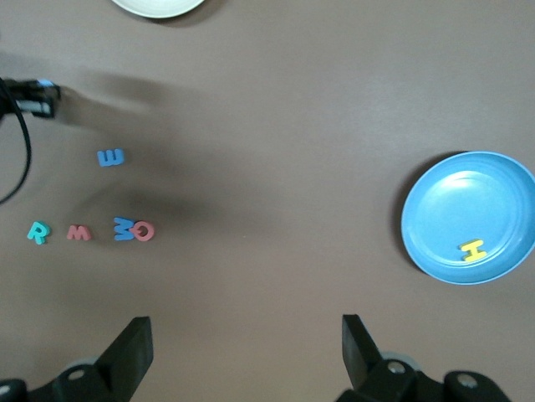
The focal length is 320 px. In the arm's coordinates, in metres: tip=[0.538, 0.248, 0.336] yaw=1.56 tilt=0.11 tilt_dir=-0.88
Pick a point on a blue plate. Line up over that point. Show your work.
Blue plate: pixel (469, 215)
Spot straight below the gripper: (279, 199)
Offset right in the image ≈ 0.283 m
Offset up in the image ≈ -0.024 m
Image right, in the arm's axes = (cos(yaw), sin(yaw)) = (cos(1.56), sin(1.56)) = (0.011, 1.000)
Image up, in the arm's axes = (-sin(yaw), cos(yaw)) = (-1.000, 0.011)
Move = offset right · image right + offset up · image up = 0.283 · (0.011, 1.000) + (-0.024) · (-1.000, 0.011) = (0.027, 0.283) m
Target = tip + move = (0.538, 0.248) + (0.027, 0.283) = (0.565, 0.531) m
Distance to move = √(0.027² + 0.283²) = 0.284 m
Lined up to begin with (within 0.02 m)? 0.284 ≥ 0.02, so no
